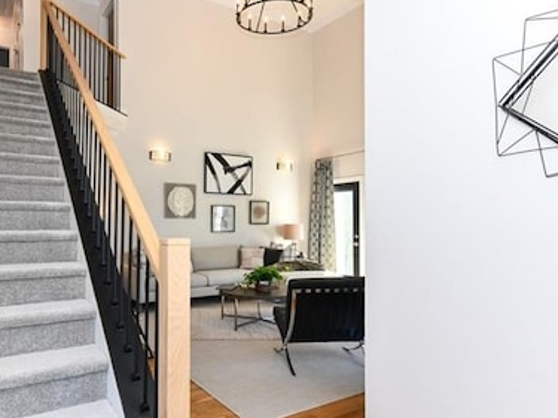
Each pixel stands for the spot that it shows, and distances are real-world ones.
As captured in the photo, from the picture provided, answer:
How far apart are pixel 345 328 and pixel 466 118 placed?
2128mm

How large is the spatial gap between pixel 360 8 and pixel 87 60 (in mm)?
4614

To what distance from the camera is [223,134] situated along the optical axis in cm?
697

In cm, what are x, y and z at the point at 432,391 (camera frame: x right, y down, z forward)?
(73, 90, 217)

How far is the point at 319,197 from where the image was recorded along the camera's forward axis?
7.74m

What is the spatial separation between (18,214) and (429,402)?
2.58 metres

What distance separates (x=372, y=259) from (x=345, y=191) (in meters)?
5.20

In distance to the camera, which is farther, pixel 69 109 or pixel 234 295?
pixel 234 295

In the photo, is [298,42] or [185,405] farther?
[298,42]

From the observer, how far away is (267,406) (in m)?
2.83

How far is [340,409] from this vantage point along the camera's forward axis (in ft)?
9.55

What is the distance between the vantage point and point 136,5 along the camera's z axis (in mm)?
5997

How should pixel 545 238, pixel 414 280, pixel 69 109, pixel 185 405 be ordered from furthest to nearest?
pixel 69 109 → pixel 414 280 → pixel 545 238 → pixel 185 405

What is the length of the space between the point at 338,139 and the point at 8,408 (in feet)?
22.4

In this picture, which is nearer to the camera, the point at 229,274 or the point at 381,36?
the point at 381,36

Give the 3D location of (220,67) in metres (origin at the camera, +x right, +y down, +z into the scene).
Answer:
(-1.02, -2.38, 7.00)

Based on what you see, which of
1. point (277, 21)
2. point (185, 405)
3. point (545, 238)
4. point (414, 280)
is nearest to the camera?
point (185, 405)

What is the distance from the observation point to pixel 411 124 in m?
2.32

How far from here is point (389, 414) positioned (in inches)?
92.0

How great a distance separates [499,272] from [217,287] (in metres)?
4.35

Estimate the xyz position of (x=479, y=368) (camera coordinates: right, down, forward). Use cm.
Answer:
(87, 72, 201)

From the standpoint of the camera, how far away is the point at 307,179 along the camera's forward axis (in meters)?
8.03

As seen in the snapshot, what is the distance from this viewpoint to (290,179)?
25.7 feet
